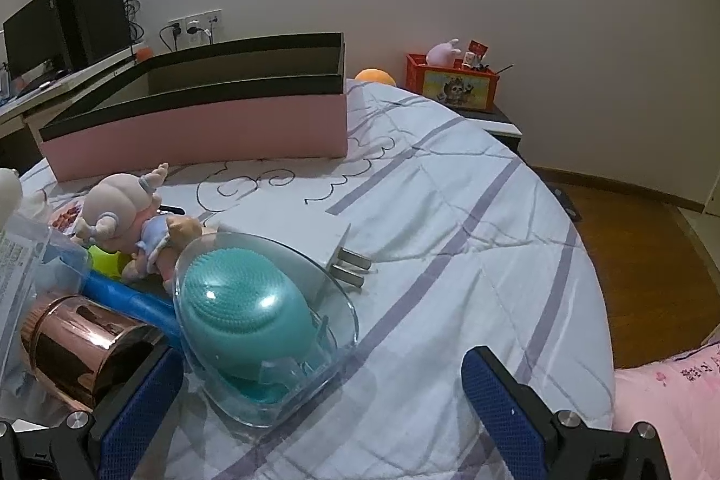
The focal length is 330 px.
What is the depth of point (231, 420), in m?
0.11
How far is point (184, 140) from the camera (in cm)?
22.2
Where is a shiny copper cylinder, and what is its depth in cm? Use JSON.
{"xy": [84, 348], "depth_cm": 8.8}
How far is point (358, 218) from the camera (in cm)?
17.8
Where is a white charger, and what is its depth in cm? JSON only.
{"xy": [315, 234], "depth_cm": 14.1}
